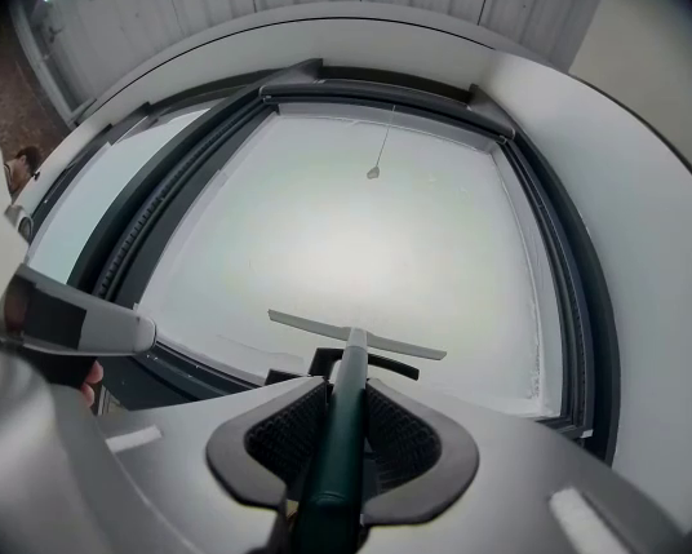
Input: Farther one, pixel x=278, y=236 or the dark green handle seen at x=331, y=444? If something is missing from the image, reply 'null'.
Output: pixel x=278, y=236
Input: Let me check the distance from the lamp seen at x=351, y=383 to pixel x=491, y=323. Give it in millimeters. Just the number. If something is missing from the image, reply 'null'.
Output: null
Input: Check which of the blade seen at x=358, y=336 and pixel x=400, y=309 is farther from the camera. If something is missing from the image, reply 'null'.
Output: pixel x=400, y=309
